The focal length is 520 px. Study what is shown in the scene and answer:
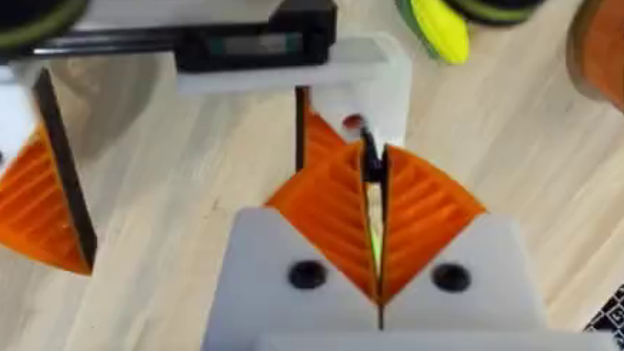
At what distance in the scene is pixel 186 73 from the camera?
0.17 m

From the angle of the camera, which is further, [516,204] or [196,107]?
[516,204]

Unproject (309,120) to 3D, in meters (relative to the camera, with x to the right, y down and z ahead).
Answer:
(-0.001, -0.022, 0.211)

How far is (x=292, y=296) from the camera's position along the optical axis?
0.12 metres

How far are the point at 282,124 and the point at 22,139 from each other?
235 mm

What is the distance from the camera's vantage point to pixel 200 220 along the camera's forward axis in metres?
0.44

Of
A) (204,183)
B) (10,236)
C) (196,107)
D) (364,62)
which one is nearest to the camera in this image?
(364,62)

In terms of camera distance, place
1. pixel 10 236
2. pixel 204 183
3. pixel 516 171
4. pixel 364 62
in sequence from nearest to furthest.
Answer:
pixel 364 62 → pixel 10 236 → pixel 204 183 → pixel 516 171

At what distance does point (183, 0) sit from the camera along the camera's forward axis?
0.13 m

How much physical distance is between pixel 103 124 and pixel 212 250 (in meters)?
0.14

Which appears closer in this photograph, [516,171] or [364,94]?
[364,94]

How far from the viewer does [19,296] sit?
447 mm

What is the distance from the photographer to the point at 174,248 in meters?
0.45

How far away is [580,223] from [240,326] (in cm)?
53.6

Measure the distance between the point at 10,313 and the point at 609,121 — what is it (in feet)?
1.81

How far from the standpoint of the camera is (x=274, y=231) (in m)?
0.14

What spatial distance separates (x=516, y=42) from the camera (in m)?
0.41

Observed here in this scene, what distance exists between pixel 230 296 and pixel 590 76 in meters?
0.39

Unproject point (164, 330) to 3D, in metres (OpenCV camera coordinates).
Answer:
(-0.133, 0.141, 0.504)

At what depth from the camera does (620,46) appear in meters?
0.35

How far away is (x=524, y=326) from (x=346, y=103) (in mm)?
116

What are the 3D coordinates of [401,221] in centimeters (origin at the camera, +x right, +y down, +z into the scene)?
(2.4, 1.2, 14.0)
